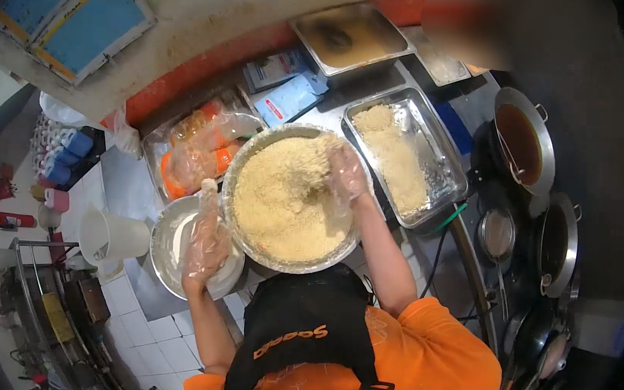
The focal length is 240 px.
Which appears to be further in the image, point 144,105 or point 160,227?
point 144,105

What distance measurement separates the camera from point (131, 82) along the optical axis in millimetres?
479

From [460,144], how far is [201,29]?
1124 mm

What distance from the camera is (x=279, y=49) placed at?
681 mm

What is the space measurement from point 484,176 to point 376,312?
0.832 metres

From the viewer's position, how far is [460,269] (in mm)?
1443

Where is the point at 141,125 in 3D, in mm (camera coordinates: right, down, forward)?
(-619, -254, 672)

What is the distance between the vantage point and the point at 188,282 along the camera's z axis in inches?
12.90

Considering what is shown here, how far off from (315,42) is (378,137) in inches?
15.01

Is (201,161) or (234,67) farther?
(234,67)

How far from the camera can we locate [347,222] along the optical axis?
1.900 ft

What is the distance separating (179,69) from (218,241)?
1.885 feet

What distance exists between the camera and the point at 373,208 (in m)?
0.439

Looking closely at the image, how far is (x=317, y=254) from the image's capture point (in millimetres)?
551

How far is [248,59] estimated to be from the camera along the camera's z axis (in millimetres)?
678

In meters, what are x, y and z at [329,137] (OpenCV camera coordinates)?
(0.035, -0.114, 0.464)

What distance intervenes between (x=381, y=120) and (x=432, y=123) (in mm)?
179

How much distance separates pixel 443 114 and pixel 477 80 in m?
0.326

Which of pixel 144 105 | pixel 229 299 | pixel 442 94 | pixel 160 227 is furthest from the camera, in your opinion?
pixel 229 299

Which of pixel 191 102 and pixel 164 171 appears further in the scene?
pixel 191 102

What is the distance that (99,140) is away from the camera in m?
1.491

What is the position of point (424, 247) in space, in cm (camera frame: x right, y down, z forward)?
(77.5, 35.8, 146.7)

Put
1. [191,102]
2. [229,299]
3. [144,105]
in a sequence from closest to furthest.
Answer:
1. [144,105]
2. [191,102]
3. [229,299]
